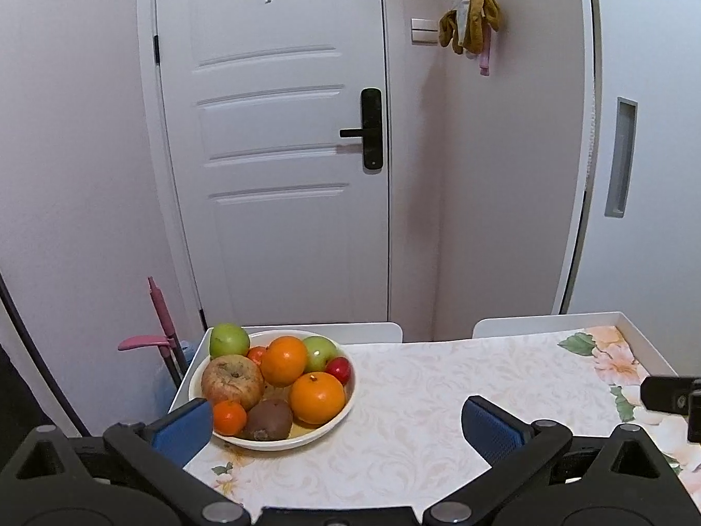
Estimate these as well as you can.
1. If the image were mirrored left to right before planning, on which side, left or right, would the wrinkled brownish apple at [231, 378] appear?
right
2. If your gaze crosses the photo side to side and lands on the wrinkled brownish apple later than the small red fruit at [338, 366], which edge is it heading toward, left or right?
left
